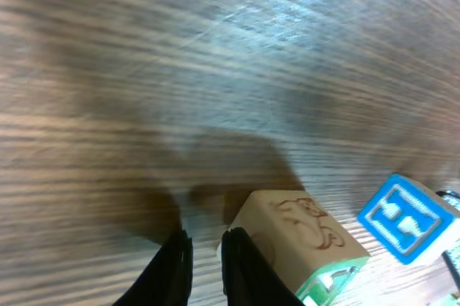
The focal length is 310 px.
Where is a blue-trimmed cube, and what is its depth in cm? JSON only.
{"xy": [411, 220], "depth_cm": 13.4}
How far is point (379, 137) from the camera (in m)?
0.119
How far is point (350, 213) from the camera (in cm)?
14.6
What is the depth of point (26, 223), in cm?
6.8
